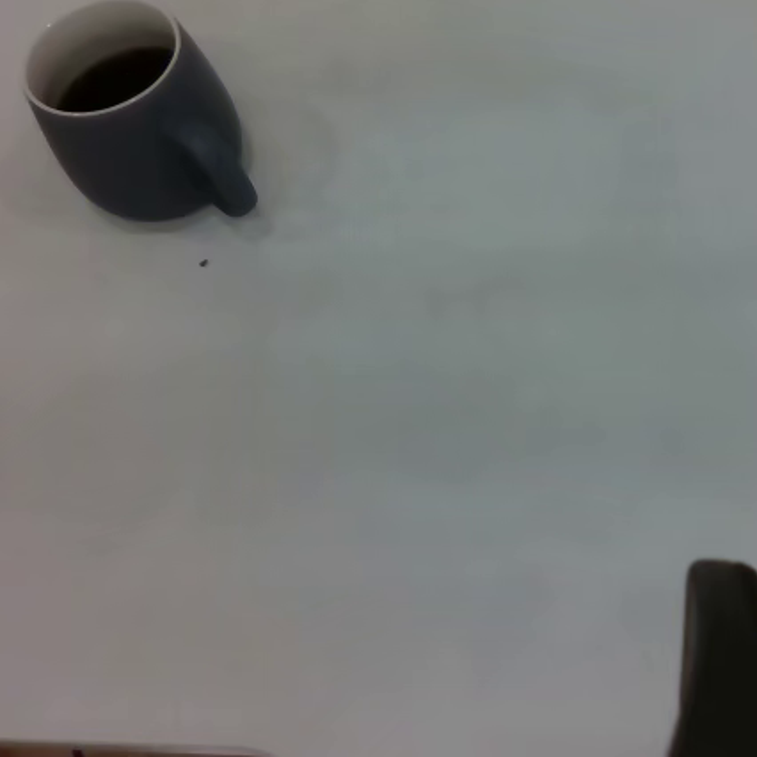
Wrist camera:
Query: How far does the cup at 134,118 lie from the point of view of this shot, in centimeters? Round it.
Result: roughly 54 cm
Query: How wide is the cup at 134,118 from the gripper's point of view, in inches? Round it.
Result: roughly 4 in
